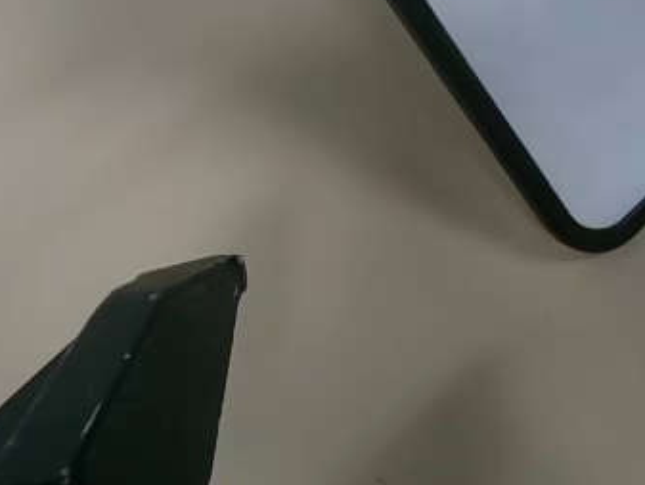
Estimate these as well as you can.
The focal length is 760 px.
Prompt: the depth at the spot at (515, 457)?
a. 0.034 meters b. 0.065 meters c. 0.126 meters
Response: c

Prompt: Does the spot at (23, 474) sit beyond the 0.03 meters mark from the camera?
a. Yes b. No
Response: a

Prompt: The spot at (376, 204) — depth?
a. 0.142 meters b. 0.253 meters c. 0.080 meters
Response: a

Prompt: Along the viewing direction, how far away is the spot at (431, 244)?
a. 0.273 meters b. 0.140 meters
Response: b

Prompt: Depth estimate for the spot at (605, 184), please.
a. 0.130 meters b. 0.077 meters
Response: a

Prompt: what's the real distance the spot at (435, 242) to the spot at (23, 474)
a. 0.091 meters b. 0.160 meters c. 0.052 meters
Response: a

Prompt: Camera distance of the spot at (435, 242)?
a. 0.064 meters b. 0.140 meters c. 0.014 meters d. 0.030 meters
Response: b

